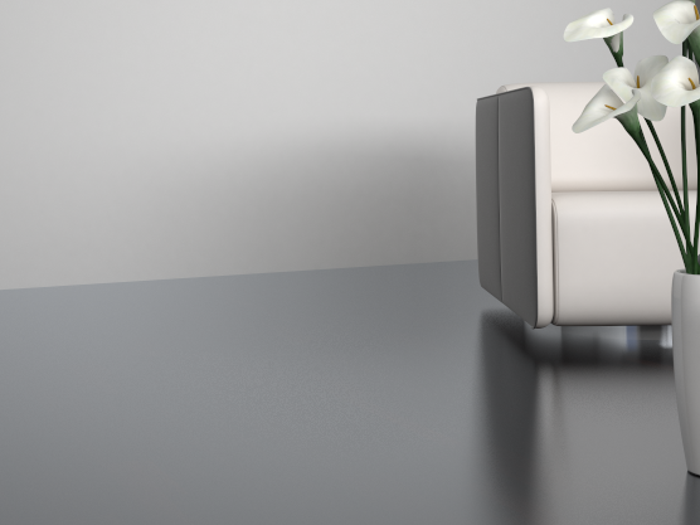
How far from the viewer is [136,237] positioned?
4245mm

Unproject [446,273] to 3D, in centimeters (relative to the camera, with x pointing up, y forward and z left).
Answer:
(-4, 444, -38)

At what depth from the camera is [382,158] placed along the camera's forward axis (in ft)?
15.4

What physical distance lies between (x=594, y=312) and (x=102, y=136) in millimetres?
2114

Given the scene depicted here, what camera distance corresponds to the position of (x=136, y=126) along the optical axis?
420 cm

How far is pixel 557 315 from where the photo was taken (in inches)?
112

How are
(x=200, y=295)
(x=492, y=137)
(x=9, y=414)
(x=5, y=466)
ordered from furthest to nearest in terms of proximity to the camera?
(x=200, y=295) → (x=492, y=137) → (x=9, y=414) → (x=5, y=466)

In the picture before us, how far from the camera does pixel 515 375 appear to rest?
2.54 metres

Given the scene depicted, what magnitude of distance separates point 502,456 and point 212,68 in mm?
2752

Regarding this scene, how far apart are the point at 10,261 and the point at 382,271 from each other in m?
1.46

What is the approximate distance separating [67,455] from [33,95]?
2395mm

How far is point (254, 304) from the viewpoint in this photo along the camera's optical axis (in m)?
3.65

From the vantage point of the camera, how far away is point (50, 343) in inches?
117

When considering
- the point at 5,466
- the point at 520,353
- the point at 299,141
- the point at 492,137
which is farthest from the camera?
the point at 299,141

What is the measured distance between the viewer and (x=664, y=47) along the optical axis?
211 inches

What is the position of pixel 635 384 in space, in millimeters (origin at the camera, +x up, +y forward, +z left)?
(-253, 2453, -605)

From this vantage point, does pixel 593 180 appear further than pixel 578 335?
Yes

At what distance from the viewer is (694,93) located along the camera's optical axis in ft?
4.86

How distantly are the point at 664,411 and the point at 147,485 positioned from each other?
40.4 inches

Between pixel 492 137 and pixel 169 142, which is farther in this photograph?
pixel 169 142

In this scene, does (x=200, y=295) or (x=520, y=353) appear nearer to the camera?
(x=520, y=353)

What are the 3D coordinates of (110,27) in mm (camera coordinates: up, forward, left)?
(891, 4116, 914)

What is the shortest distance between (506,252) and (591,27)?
151 cm
